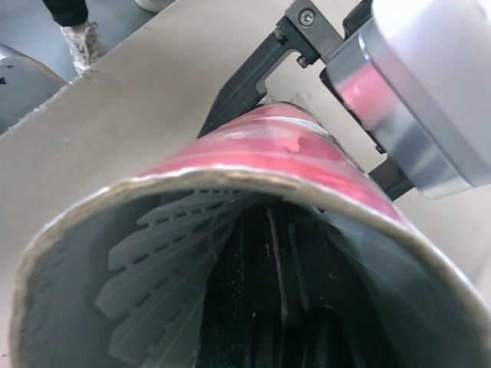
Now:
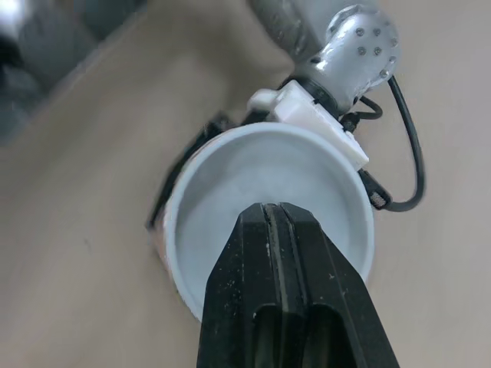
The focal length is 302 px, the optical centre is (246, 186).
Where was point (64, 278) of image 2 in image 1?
out of view
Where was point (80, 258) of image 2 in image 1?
out of view
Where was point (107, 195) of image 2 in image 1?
out of view
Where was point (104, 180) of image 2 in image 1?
out of view
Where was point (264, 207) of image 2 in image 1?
on the gripper
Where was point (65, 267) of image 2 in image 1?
out of view
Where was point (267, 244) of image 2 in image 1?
on the gripper
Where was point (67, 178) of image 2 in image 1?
out of view
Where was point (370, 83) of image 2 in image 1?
moved
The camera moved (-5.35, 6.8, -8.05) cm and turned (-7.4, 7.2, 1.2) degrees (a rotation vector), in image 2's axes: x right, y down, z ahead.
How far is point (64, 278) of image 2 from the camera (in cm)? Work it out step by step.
Match in image 1: out of view, so can't triangulate
Estimated depth ≈ 18.0 cm
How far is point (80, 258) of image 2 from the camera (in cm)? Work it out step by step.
Match in image 1: out of view, so can't triangulate
Estimated depth ≈ 18.4 cm
